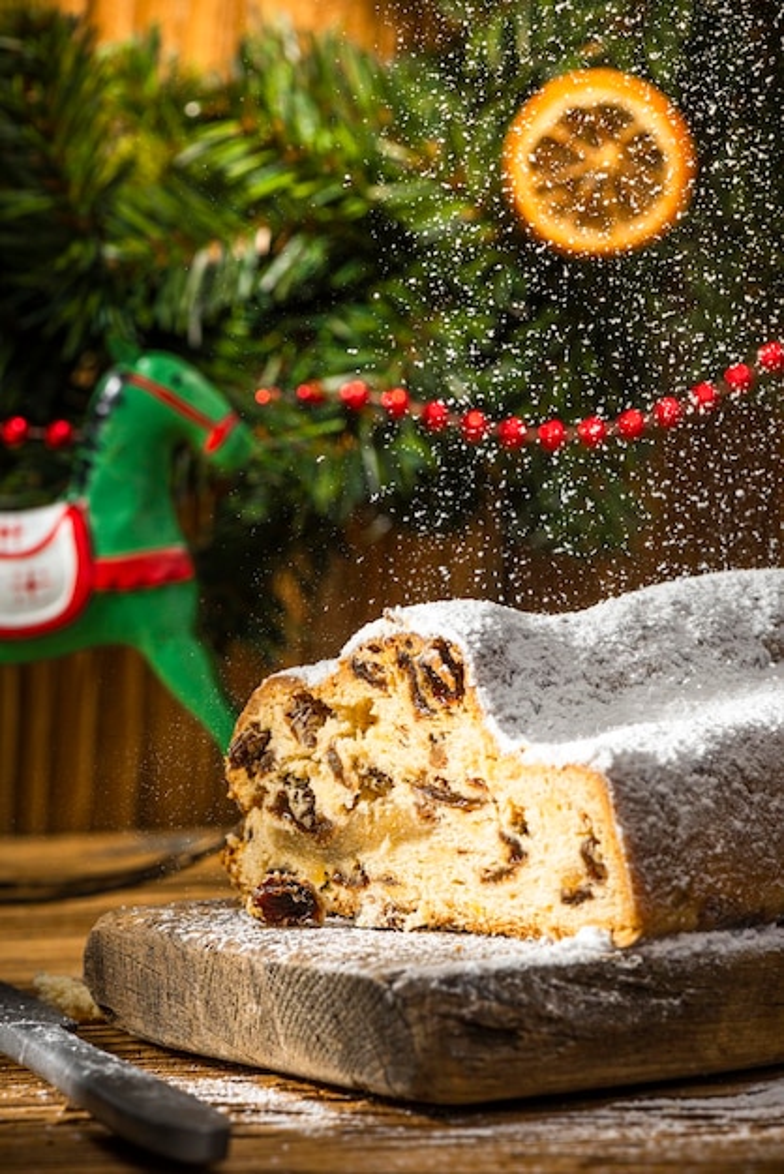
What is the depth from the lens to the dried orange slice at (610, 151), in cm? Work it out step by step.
Opposite edges: (502, 162), (695, 162)
Physical size parallel to the image plane ≈ 5.7 cm
Size in pixels = 695 − 502 = 193 px
Focal length ≈ 2900 px
Depth = focal length × physical size / size in pixels = 2900 × 5.7 / 193 = 85.6 cm
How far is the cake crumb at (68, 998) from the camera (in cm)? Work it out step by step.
Opposite edges: (36, 975), (102, 1020)
Physical size parallel to the image plane ≈ 2.3 cm
Size in pixels = √((102 − 36)² + (1020 − 975)²) = 80 px
Depth = focal length × physical size / size in pixels = 2900 × 2.3 / 80 = 83.4 cm
